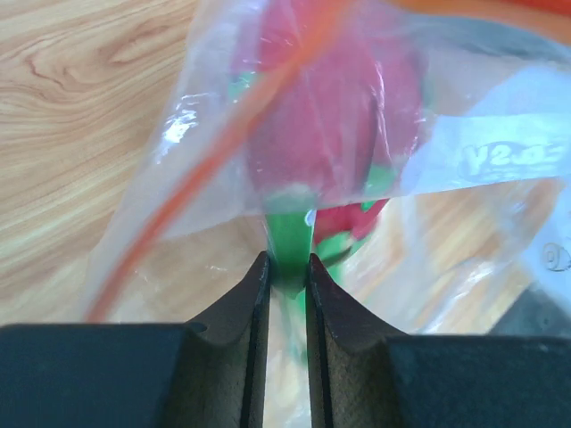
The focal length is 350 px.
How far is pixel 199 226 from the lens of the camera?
0.240 meters

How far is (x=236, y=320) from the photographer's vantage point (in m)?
0.080

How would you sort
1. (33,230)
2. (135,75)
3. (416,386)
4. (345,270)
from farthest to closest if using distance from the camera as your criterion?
(345,270) → (135,75) → (33,230) → (416,386)

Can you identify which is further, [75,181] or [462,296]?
[462,296]

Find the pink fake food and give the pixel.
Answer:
(332, 116)

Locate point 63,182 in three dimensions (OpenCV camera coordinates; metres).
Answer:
(-0.139, -0.021, 0.210)

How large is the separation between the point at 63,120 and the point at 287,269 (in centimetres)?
17.9

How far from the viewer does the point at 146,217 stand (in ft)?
0.740

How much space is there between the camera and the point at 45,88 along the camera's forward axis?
0.691ft

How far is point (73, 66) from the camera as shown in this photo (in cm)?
21.7

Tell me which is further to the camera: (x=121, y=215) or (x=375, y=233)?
(x=375, y=233)

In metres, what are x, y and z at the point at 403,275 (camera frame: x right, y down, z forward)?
(0.097, 0.051, 0.301)

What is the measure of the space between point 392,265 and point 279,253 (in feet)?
0.620

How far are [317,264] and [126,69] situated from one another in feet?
0.633

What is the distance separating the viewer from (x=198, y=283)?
236 mm

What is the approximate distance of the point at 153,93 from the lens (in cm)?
23.4

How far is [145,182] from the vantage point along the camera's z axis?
227mm

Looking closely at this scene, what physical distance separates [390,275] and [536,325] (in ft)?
0.621
